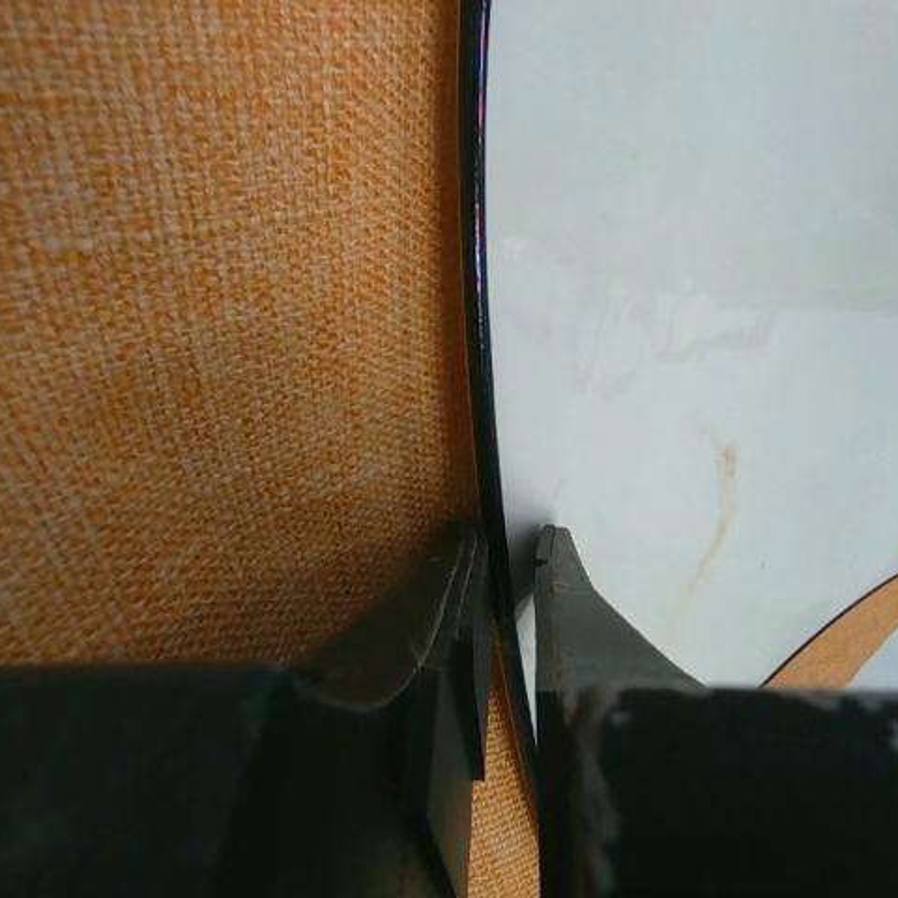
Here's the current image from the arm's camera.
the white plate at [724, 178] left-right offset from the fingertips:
right by 4 cm
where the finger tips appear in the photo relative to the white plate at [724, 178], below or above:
below
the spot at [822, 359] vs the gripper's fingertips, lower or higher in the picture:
higher
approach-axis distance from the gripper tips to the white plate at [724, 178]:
7 cm
